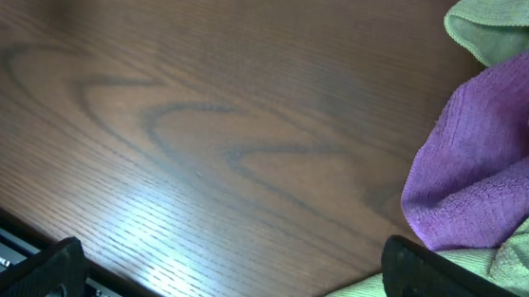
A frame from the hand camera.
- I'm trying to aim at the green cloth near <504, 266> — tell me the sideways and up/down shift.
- Right: 20.0 centimetres, then down: 10.0 centimetres
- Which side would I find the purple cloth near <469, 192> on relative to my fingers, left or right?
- Right
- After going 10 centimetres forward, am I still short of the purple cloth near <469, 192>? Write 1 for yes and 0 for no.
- 1
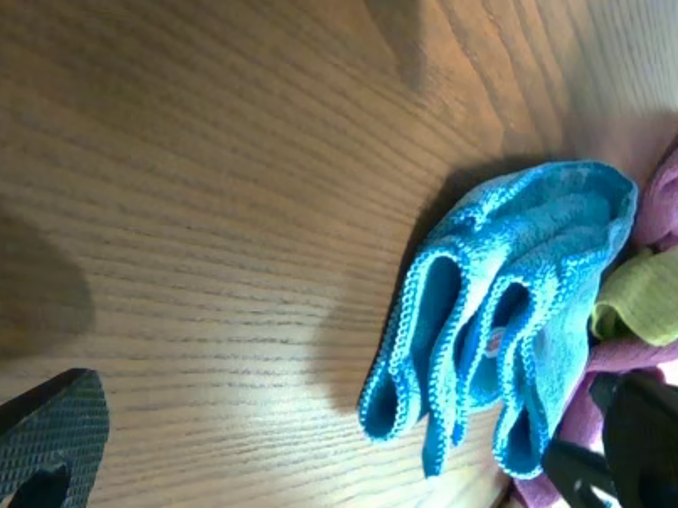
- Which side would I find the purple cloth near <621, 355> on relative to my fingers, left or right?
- Right
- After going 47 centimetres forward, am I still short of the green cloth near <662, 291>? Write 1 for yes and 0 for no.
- 0
